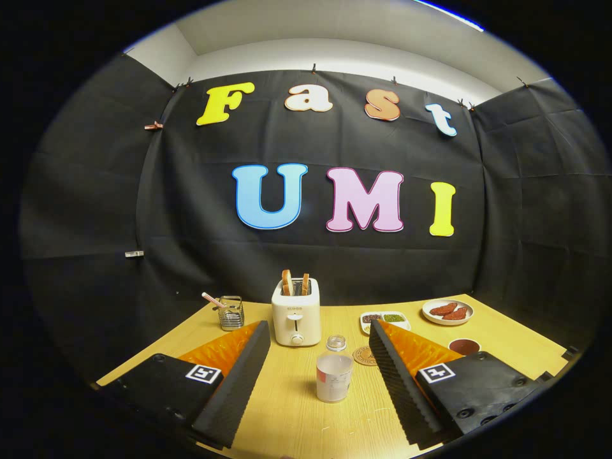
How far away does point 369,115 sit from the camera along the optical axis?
34.82 inches

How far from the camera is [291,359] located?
417 millimetres

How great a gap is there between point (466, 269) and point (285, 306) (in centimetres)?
106.9

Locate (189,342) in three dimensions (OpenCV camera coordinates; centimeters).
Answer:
(-34.3, 35.7, 43.8)

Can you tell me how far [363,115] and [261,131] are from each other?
509mm

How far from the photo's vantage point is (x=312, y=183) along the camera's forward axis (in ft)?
2.795

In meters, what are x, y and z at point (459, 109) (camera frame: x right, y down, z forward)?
(1.085, -1.044, 0.950)

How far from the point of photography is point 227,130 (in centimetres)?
83.8

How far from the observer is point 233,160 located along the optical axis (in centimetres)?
84.0

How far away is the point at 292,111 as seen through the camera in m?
0.852

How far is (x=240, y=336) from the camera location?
117mm

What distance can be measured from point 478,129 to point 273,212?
1.551 metres

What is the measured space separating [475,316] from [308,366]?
0.622 meters

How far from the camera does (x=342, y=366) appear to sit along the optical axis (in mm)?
242
